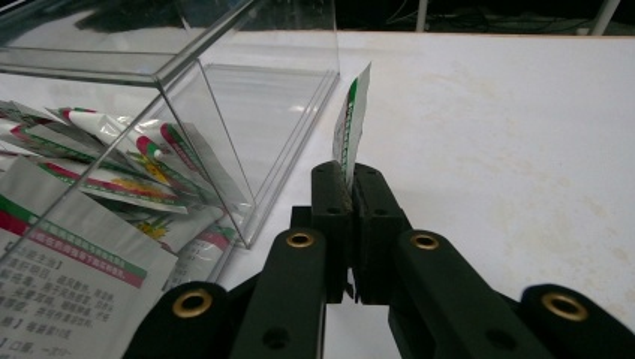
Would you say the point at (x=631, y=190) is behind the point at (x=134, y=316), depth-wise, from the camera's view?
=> Yes
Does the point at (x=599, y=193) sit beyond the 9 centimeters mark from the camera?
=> Yes
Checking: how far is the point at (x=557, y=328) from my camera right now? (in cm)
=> 5.1 centimeters
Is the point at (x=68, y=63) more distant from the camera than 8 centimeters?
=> Yes
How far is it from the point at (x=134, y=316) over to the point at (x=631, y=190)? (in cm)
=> 26.0 centimeters
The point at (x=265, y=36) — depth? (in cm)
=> 16.9 centimeters
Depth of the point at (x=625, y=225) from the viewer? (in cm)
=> 17.2 centimeters
